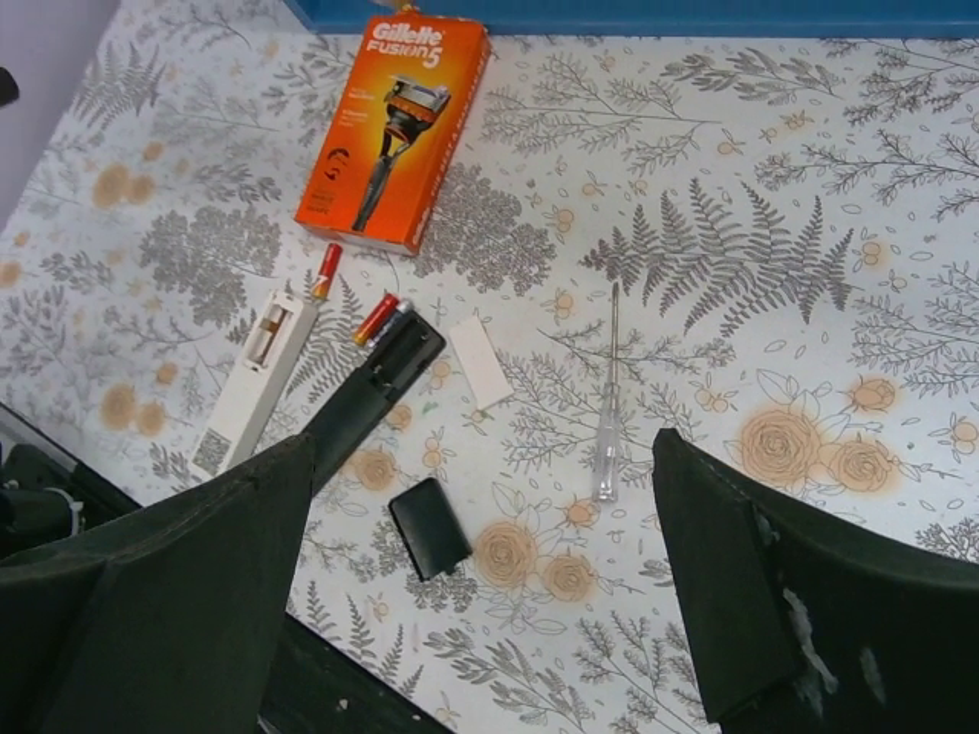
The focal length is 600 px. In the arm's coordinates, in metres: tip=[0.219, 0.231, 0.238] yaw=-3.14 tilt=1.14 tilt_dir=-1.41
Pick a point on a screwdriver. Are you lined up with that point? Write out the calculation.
Screwdriver: at (606, 450)
Where the gripper would land, going straight down: (615, 491)
Gap right in the image: about -0.005 m
Gap up in the image: about 0.025 m
Image right, in the arm's axes = (cos(yaw), sin(yaw)) = (cos(-3.14), sin(-3.14)) = (-1.000, -0.002)
Image up, in the arm's axes = (-sin(yaw), cos(yaw)) = (0.002, -1.000)
Move = gap right * image right + gap up * image up = -0.005 * (-1.000, -0.002) + 0.025 * (0.002, -1.000) = (0.005, -0.025) m
Goal = tip + move = (0.219, 0.231) + (0.005, -0.025) = (0.224, 0.206) m
Length of the move = sqrt(0.005^2 + (-0.025)^2) = 0.025 m
Lined up (within 0.02 m)? 0.025 >= 0.02, so no
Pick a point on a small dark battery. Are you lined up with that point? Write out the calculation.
Small dark battery: at (430, 528)
Where the gripper would land, going straight down: (615, 491)
Gap right in the image: about -0.117 m
Gap up in the image: about -0.022 m
Image right, in the arm's axes = (cos(yaw), sin(yaw)) = (cos(-3.14), sin(-3.14)) = (-1.000, -0.002)
Image up, in the arm's axes = (-sin(yaw), cos(yaw)) = (0.002, -1.000)
Move = gap right * image right + gap up * image up = -0.117 * (-1.000, -0.002) + (-0.022) * (0.002, -1.000) = (0.117, 0.022) m
Goal = tip + move = (0.219, 0.231) + (0.117, 0.022) = (0.336, 0.253) m
Length of the move = sqrt(0.117^2 + 0.022^2) = 0.119 m
Lined up (within 0.02 m)? 0.119 >= 0.02, so no
